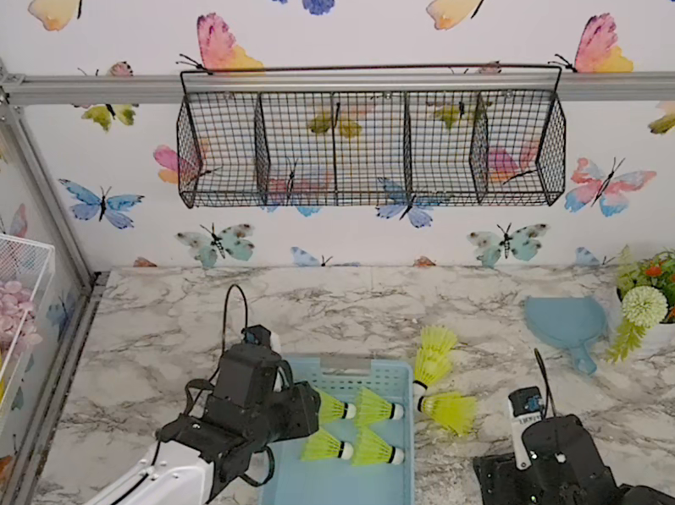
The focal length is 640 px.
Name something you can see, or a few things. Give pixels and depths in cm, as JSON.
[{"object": "yellow shuttlecock", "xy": [368, 448], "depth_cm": 95.8}, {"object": "yellow shuttlecock bottom", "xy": [370, 408], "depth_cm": 100.5}, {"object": "artificial plant in white pot", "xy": [655, 292], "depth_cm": 98.9}]
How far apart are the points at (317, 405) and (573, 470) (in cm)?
35.6
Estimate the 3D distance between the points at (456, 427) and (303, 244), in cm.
46.9
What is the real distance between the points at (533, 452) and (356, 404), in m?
0.406
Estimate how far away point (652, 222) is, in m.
1.180
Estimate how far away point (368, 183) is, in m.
1.122
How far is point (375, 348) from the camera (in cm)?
113.1
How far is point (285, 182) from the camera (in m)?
1.117
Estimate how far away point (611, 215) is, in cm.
117.2
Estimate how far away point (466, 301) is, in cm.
120.1
